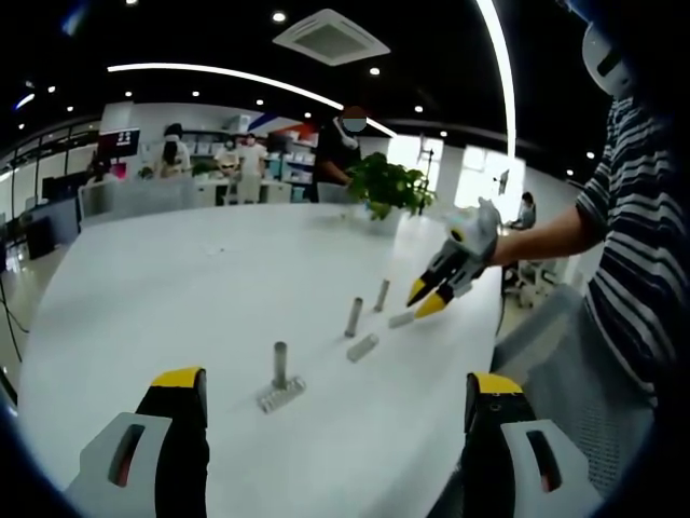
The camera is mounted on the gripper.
The spot at (x=306, y=133) is at a depth of 495cm.
Of the spot at (x=453, y=375) and the spot at (x=366, y=134), the one farther from the camera is the spot at (x=366, y=134).
The distance between the lens and the spot at (x=233, y=248) is 54cm.
Looking through the camera, the spot at (x=488, y=389) is about 8cm away.
The vector from the spot at (x=453, y=375) to the spot at (x=212, y=283) has a length of 42cm.
